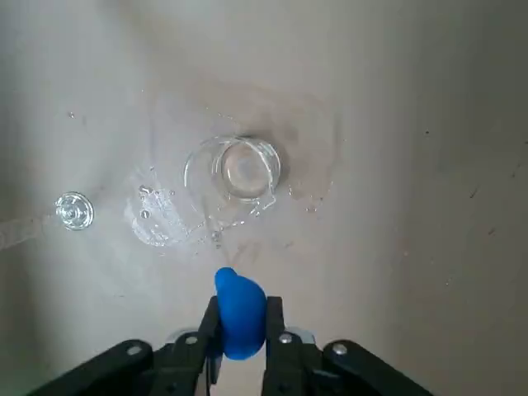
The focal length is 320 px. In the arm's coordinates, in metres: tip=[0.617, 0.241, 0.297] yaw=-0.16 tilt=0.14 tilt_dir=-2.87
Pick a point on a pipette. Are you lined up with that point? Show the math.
Pipette: pixel (240, 313)
Going straight down, the gripper lands at: (247, 311)
Gap right in the image: about 0.002 m
Gap up in the image: about 0.012 m
Image right, in the arm's axes = (cos(yaw), sin(yaw)) = (cos(-0.16), sin(-0.16)) = (0.987, -0.159)
Image up, in the arm's axes = (-sin(yaw), cos(yaw)) = (0.159, 0.987)
Move = gap right * image right + gap up * image up = 0.002 * (0.987, -0.159) + 0.012 * (0.159, 0.987) = (0.004, 0.012) m
New position = tip + move = (0.617, 0.241) + (0.004, 0.012) = (0.621, 0.253) m
Distance to move = sqrt(0.004^2 + 0.012^2) = 0.013 m
Lined up (within 0.02 m)? 0.013 < 0.02, so yes
